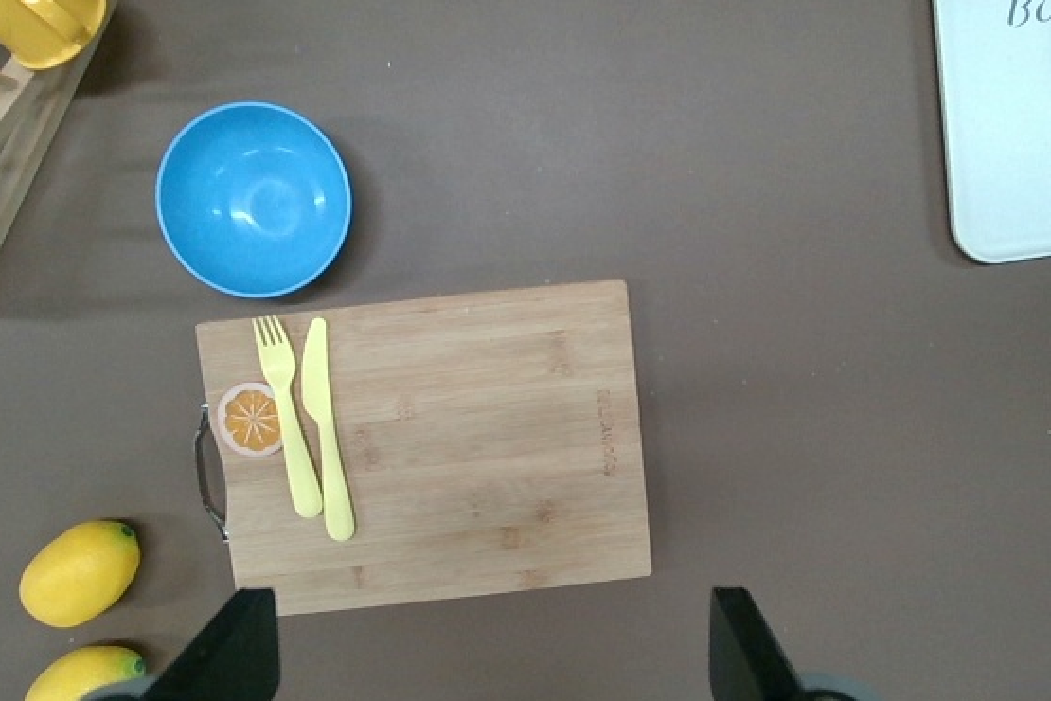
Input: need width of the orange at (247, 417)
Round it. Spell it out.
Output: Five centimetres.
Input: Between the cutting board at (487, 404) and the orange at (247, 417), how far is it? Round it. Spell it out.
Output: Eighteen centimetres.
